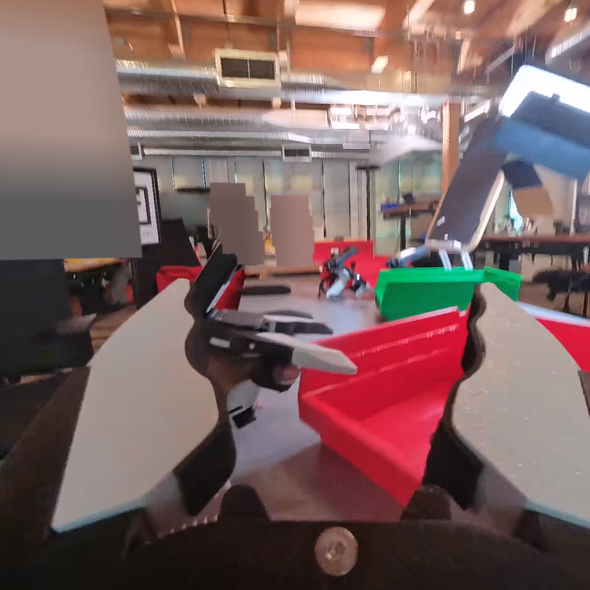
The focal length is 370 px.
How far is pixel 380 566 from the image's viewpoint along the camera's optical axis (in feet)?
0.15

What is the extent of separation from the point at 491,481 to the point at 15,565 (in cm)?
7.4

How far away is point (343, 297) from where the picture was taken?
1.14 metres

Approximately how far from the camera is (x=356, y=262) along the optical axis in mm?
1266

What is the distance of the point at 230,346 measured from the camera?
32.6cm

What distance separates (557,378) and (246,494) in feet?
0.23

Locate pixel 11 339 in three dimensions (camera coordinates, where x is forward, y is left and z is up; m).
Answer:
(1.198, 0.836, -0.136)

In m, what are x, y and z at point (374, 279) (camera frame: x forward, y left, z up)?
(1.280, -0.289, 0.053)

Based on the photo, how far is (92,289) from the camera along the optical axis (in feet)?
16.23

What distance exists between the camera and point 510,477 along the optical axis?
0.193ft

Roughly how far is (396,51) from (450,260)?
182.74 inches

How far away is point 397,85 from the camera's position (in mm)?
4489

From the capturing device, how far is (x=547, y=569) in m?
0.04

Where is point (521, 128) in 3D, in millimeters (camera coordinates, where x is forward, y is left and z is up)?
(765, -506, 370)

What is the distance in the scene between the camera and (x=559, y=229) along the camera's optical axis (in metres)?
2.06
